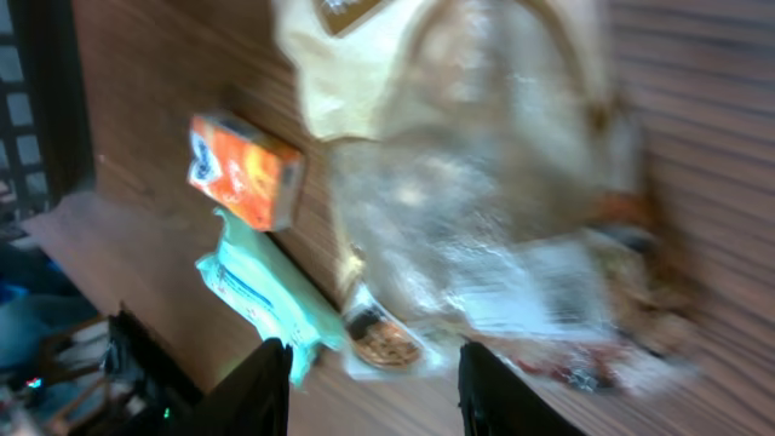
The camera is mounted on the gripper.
Horizontally, the bag near 486,182 is offset from the gripper to the right.
The axial distance from the jaws to the bag near 486,182 is 5.8 centimetres.
To face the bag near 486,182 head-on, the arm should shift in its camera frame up.
